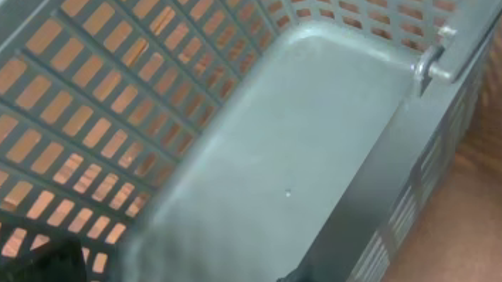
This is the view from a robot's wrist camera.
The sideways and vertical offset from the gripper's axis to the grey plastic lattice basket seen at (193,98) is 0.11 meters to the left and 0.14 meters down.
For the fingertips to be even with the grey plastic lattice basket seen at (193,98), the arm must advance 0.33 meters.
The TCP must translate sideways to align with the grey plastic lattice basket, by 0.11 meters to the left.
